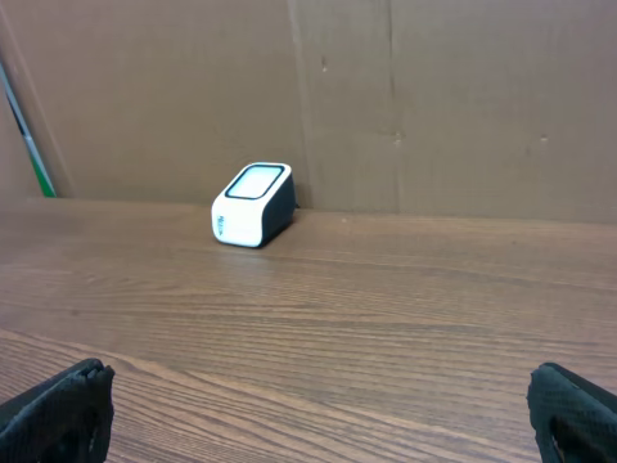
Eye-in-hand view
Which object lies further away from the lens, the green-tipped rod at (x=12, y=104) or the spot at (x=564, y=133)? the green-tipped rod at (x=12, y=104)
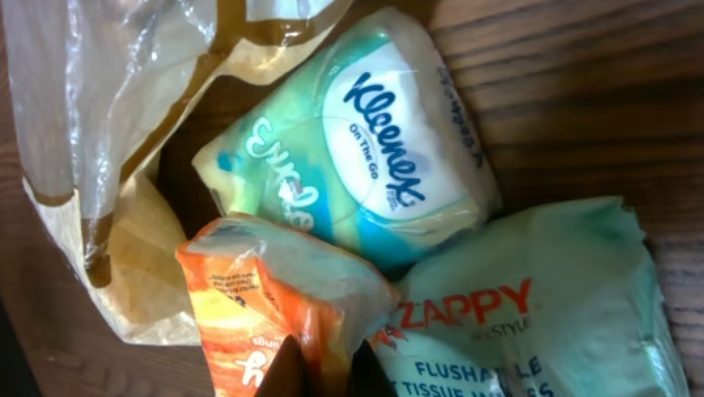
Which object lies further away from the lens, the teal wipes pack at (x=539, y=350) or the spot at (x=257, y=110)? the spot at (x=257, y=110)
